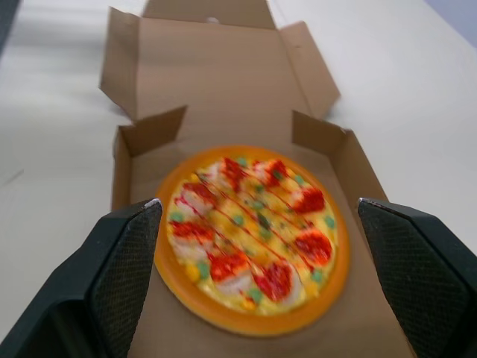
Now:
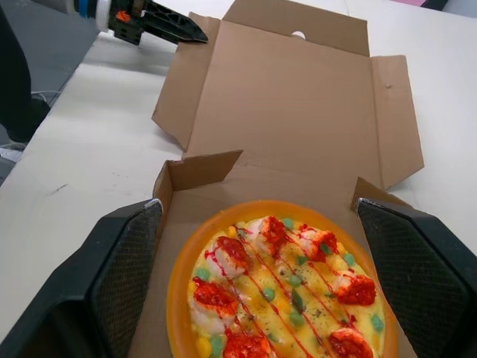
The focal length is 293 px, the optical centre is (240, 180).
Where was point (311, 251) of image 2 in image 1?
[266, 179]
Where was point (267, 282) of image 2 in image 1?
[235, 211]
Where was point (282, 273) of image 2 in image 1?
[245, 202]
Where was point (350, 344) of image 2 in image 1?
[312, 240]
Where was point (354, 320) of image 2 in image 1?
[311, 224]
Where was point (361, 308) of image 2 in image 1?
[315, 214]
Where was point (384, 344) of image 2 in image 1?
[338, 236]
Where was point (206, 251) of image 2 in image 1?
[175, 198]
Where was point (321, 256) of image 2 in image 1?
[275, 182]
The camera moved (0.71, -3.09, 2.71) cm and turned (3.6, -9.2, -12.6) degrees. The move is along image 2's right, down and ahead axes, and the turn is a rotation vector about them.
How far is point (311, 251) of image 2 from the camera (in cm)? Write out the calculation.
Match in image 1: (266, 179)
Lens distortion: small
With the camera's turn undone = (266, 179) rotated by (-3.6, 9.2, 12.6) degrees = (312, 209)
Disparity in y = 209 - 251 = -42 px
Pixels from centre = 209 - 180 = 29 px
Depth = (focal length * move down - pixels from centre * move ahead) / disparity = (293 * (-3.09) - 29 * 2.71) / (-42) = (-905.37 - 78.59) / (-42) = -983.96 / (-42) = 23.4 cm
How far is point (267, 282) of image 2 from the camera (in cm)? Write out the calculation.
Match in image 1: (235, 211)
Lens distortion: small
With the camera's turn undone = (235, 211) rotated by (-3.6, 9.2, 12.6) degrees = (273, 233)
Disparity in y = 233 - 282 = -49 px
Pixels from centre = 233 - 180 = 53 px
Depth = (focal length * move down - pixels from centre * move ahead) / disparity = (293 * (-3.09) - 53 * 2.71) / (-49) = (-905.37 - 143.63) / (-49) = -1049 / (-49) = 21.4 cm
